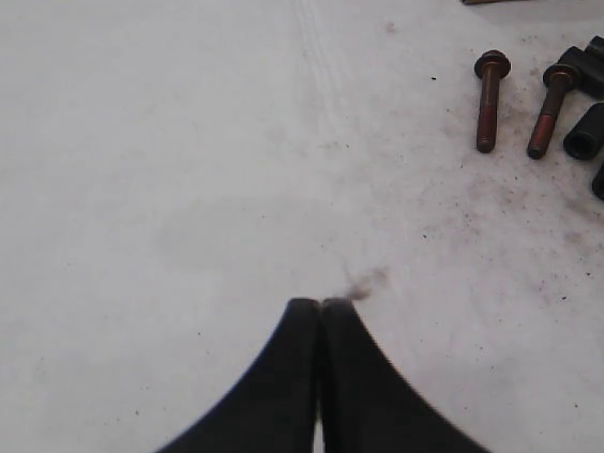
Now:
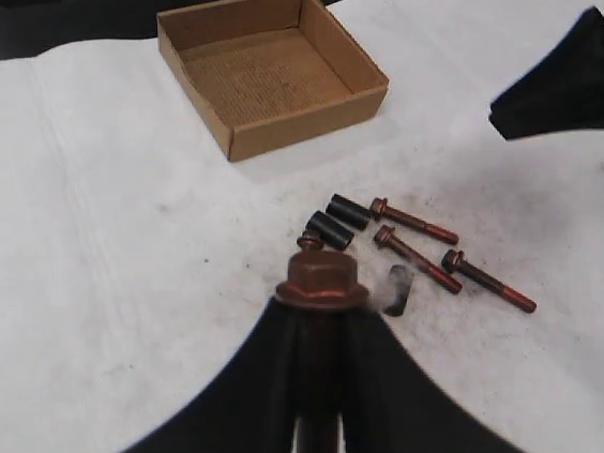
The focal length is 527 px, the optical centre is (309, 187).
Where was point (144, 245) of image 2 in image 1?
[366, 55]
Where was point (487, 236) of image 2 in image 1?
out of view
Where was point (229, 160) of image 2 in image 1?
[464, 1]
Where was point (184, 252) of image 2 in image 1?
[410, 67]
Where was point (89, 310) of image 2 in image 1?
[307, 94]
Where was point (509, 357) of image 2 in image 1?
out of view
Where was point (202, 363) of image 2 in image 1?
[425, 163]
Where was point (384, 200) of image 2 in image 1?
out of view
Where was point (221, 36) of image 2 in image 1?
out of view
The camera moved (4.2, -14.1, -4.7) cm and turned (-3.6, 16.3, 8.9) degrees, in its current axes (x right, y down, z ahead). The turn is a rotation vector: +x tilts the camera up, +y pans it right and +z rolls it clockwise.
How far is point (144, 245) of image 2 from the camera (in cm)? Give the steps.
In image 1: (366, 55)
Lens distortion: small
Without the rotation = (366, 55) rotated by (3.6, -16.3, -8.9) degrees = (190, 21)
Shift in y = 21 − 245 = -224 px
Pixels from centre = 21 − 187 = -166 px
Depth = (focal length × move down − pixels from centre × move ahead) / shift = (527 × (-14.1) − (-166) × (-4.7)) / (-224) = (-7430.7 − 780.2) / (-224) = -8210.9 / (-224) = 36.7 cm
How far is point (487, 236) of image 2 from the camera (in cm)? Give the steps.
In image 1: out of view, so can't triangulate
Depth ≈ 43.4 cm
